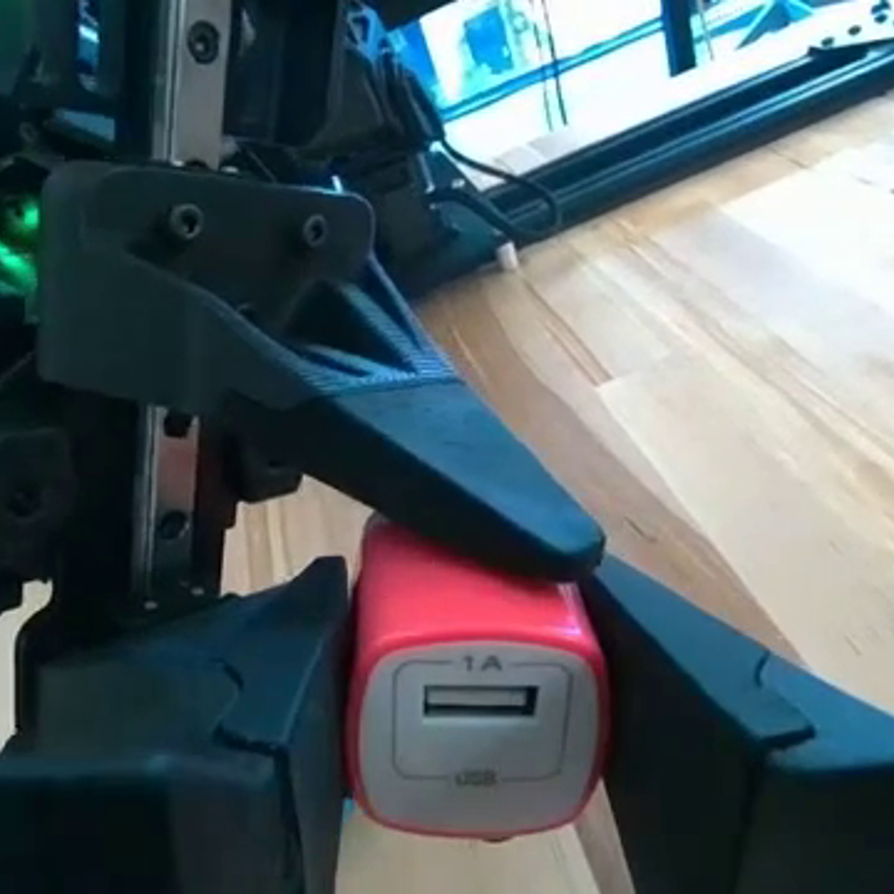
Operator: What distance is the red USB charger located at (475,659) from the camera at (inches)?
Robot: 3.2
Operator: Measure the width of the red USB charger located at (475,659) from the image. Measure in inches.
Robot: 1.0
